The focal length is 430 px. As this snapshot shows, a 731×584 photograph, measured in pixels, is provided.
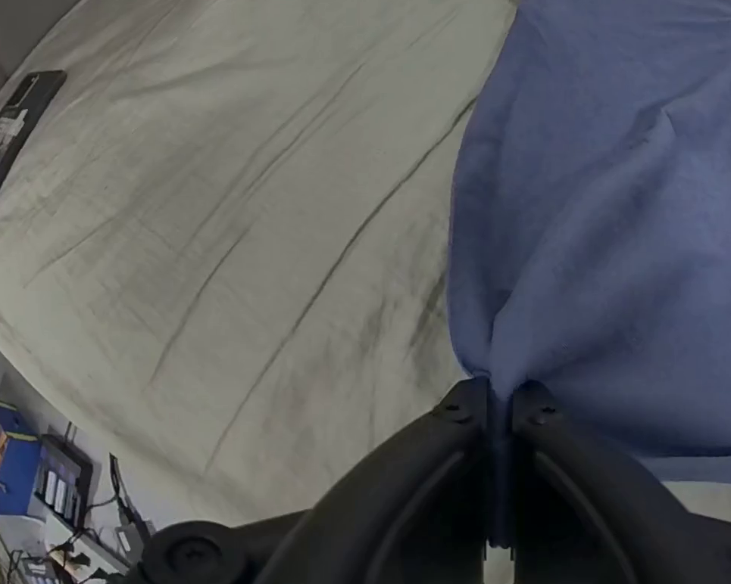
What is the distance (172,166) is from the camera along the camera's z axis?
0.256 metres

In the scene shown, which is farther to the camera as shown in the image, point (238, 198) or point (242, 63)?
point (242, 63)

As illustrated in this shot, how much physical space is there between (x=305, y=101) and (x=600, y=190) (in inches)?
7.43

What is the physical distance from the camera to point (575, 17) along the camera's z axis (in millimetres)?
258

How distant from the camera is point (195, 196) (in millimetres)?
245

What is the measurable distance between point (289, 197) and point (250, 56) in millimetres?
139

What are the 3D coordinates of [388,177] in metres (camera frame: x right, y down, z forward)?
(0.011, -0.062, 0.230)

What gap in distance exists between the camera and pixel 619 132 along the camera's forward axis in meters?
0.191

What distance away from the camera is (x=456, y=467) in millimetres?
73

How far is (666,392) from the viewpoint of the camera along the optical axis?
145 mm

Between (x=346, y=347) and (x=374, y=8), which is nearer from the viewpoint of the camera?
(x=346, y=347)

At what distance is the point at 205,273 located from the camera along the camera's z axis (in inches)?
8.84

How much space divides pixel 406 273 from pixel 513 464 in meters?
0.136

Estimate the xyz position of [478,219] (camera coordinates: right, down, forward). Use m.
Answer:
(0.053, -0.034, 0.197)

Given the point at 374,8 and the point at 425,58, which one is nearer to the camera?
the point at 425,58

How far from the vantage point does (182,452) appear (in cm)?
19.4

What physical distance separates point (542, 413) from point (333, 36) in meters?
0.298

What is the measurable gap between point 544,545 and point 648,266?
0.141 metres

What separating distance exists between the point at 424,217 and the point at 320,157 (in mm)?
73

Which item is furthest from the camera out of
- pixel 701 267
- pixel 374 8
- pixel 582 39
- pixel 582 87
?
pixel 374 8

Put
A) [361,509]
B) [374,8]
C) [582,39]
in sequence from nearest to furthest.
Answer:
[361,509] < [582,39] < [374,8]

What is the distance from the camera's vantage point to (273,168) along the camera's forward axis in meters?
0.243

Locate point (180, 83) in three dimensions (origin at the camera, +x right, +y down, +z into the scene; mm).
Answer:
(-149, -143, 287)
